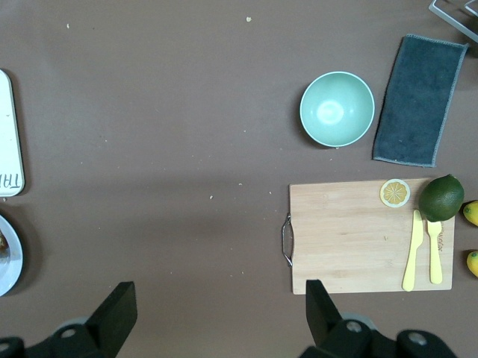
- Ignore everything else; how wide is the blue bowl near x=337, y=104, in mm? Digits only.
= 131
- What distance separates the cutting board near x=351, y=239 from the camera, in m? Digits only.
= 0.589
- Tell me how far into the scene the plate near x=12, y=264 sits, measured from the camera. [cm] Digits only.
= 60.8
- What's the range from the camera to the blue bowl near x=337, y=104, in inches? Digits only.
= 21.7
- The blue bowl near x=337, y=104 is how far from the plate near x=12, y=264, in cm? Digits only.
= 74.8
